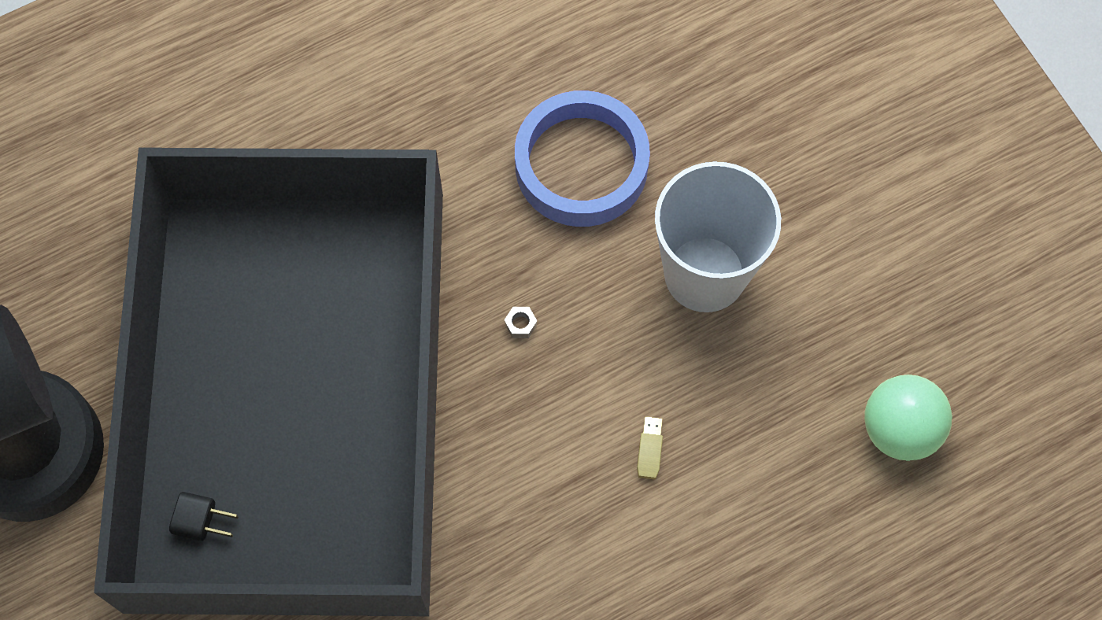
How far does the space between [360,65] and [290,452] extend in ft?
0.97

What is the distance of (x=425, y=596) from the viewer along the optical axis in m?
1.07

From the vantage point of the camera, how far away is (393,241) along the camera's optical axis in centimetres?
119.4

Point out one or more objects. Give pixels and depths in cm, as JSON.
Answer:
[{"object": "ball", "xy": [907, 417], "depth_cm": 109.6}, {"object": "cup", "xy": [715, 233], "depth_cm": 118.6}]

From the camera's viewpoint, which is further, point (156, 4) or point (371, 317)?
point (156, 4)

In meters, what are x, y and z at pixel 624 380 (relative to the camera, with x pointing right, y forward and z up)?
(0.050, 1.162, -0.048)

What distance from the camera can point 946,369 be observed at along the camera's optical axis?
1.17m

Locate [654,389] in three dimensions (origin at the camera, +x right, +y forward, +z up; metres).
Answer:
(0.071, 1.160, -0.054)

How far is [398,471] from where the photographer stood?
113.7 centimetres

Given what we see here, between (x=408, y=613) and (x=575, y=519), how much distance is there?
0.13 metres

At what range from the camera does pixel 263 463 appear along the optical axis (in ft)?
3.74

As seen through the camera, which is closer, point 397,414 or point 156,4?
point 397,414

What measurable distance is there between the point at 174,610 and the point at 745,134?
20.33 inches

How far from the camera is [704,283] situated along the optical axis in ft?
3.61

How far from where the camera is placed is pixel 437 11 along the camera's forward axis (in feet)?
4.13

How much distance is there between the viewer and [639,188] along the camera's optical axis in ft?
3.92

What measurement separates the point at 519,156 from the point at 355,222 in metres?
0.12

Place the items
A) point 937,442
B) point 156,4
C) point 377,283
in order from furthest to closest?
point 156,4
point 377,283
point 937,442
